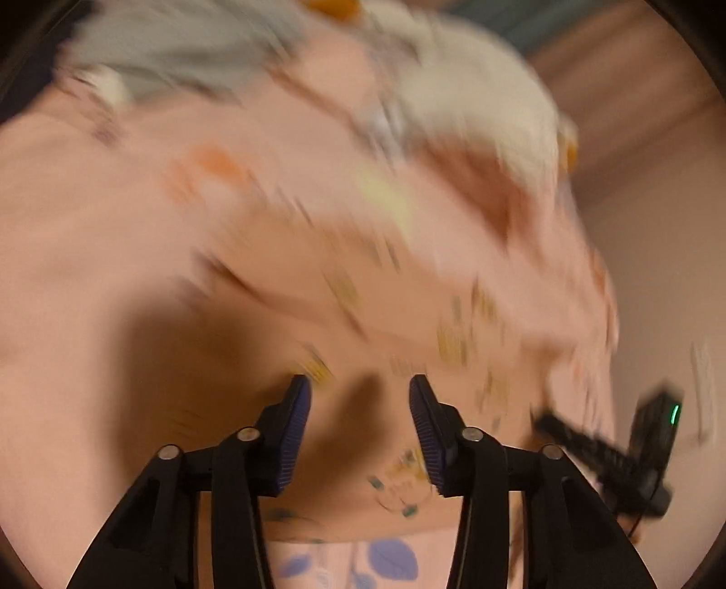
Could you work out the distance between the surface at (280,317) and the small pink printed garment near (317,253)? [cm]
5.6

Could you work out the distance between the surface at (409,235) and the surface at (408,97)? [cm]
19.0

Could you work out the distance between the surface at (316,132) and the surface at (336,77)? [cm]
11.9

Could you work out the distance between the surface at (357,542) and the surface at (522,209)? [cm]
40.9

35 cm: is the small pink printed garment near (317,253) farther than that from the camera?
No.

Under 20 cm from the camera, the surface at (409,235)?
No.

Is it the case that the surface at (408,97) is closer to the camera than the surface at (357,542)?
No.

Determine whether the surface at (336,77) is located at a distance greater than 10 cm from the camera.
Yes.

